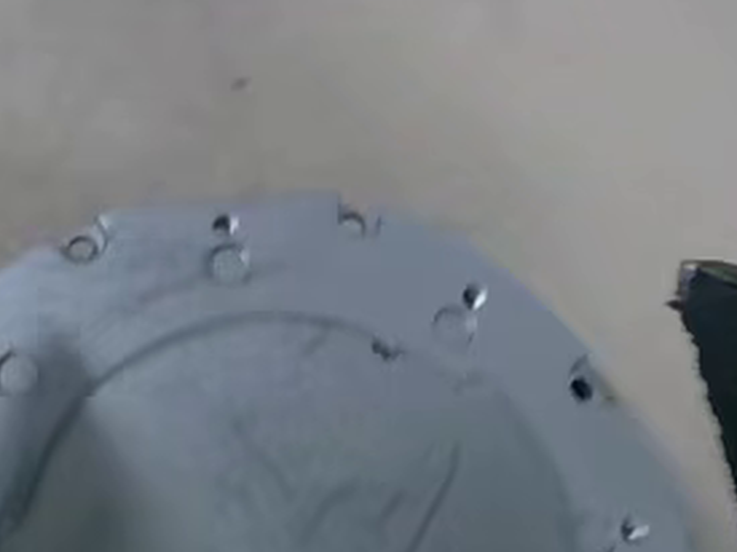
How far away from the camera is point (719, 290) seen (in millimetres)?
99

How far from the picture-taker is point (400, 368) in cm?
12.8

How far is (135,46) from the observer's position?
0.622ft

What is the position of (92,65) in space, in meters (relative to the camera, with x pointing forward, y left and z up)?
(0.186, 0.050, 0.038)

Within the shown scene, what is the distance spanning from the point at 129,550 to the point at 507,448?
0.044m

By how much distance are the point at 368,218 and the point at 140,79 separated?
71 millimetres

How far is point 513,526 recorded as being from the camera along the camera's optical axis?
0.123 metres

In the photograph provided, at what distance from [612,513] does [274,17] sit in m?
0.113

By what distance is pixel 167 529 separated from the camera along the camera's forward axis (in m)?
0.116

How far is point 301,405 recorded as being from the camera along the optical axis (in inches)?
4.86

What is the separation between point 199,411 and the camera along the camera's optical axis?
0.398 feet

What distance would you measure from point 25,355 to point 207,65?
0.322 feet

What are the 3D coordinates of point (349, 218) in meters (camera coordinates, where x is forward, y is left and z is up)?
(0.137, 0.003, 0.008)

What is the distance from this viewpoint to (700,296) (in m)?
0.102

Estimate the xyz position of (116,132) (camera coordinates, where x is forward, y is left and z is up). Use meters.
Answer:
(0.180, 0.044, 0.025)

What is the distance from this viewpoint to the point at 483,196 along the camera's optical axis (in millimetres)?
182
